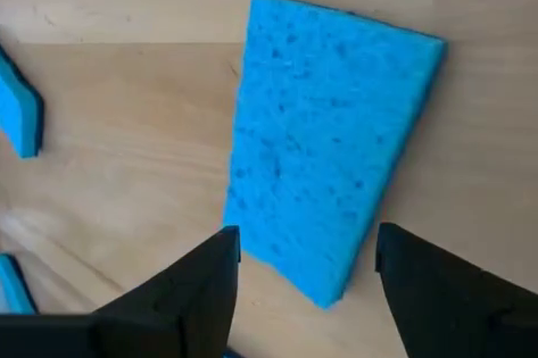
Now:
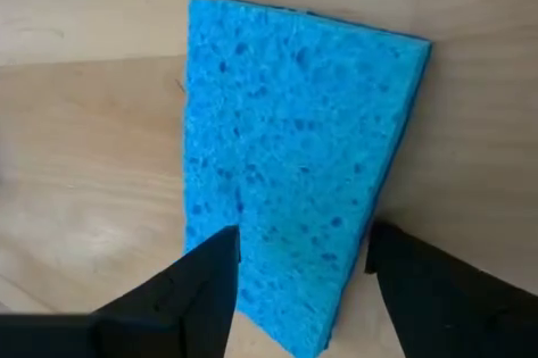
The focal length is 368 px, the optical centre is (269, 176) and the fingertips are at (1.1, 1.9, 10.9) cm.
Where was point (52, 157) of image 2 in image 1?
[111, 125]
